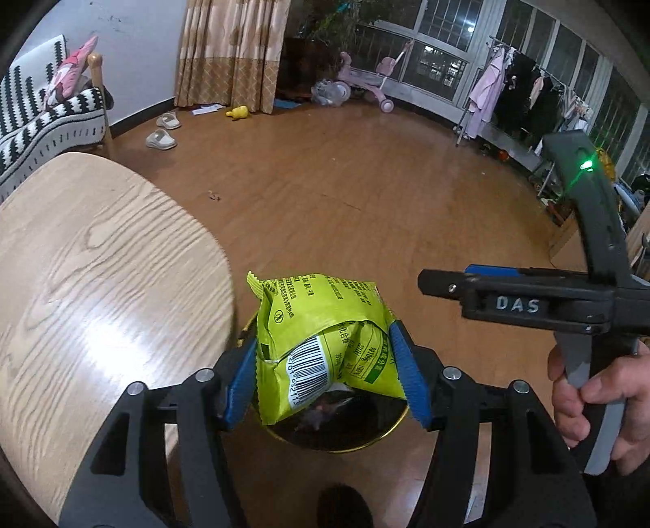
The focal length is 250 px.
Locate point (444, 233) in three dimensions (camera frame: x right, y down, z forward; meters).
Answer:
(0.505, -0.128, 0.970)

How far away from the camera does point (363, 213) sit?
3.056 feet

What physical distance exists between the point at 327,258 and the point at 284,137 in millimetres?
879

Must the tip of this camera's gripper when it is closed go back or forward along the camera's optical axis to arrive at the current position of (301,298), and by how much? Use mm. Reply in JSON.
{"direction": "back", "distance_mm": 23}

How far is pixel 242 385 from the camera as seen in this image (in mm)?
77

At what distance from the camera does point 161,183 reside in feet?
2.745

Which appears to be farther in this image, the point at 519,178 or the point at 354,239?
the point at 519,178

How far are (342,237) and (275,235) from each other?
0.714 feet

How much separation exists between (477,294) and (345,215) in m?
0.820

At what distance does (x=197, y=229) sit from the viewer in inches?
6.14

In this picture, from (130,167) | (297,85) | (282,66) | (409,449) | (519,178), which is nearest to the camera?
(409,449)

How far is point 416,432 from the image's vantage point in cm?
46.9

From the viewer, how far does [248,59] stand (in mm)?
1180

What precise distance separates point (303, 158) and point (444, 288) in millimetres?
1118

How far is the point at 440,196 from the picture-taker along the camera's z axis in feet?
3.845

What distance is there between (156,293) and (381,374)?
12.7 cm

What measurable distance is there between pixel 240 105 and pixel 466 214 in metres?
1.608

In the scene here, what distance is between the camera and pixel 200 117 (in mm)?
1328

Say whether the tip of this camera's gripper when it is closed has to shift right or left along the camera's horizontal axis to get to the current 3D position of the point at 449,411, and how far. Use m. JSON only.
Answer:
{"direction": "right", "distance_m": 0.035}

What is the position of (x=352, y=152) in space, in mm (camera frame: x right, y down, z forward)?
(148, -606, 1271)

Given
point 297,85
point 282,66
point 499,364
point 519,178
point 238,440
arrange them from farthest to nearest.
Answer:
point 519,178, point 297,85, point 282,66, point 499,364, point 238,440

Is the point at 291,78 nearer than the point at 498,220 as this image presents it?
No

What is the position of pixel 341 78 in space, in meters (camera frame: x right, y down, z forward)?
(0.152, -1.702, 1.838)

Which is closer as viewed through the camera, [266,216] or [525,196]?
[266,216]

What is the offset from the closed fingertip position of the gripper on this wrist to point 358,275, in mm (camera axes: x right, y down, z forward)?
(99, 0, 604)

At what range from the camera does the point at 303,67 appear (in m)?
1.595

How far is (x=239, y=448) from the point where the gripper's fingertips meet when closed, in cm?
46.6
